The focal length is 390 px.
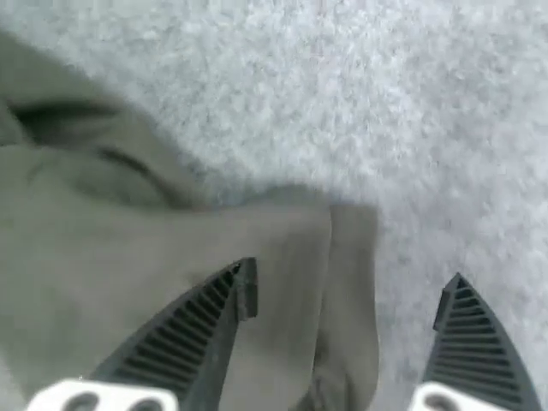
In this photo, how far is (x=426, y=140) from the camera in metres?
0.180

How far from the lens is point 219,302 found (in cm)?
10.9

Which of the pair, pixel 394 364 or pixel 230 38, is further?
pixel 394 364

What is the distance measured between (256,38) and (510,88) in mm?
121

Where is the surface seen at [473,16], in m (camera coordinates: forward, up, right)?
(0.176, 0.086, 0.088)

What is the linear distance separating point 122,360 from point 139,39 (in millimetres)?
128

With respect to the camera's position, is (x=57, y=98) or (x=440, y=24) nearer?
(x=57, y=98)

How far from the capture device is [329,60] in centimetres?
16.9

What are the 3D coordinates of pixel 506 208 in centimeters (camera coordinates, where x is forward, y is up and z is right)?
(19.0, -0.1, 11.0)

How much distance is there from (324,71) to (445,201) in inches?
3.31

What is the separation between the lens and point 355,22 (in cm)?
16.9

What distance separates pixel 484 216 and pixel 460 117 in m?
0.049

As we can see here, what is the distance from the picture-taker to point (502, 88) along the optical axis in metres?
0.182

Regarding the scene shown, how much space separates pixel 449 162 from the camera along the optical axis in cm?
18.3

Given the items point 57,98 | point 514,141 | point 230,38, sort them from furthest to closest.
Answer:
point 514,141
point 230,38
point 57,98

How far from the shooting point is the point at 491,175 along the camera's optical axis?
187mm

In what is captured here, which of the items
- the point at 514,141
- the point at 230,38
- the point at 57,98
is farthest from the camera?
the point at 514,141

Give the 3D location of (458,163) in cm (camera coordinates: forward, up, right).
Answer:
(18.4, 2.0, 8.4)

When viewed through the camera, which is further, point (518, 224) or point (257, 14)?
point (518, 224)

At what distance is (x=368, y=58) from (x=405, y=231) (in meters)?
0.081

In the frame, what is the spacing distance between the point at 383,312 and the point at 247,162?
0.097 m

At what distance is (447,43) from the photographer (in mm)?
176

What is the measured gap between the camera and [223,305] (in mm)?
108
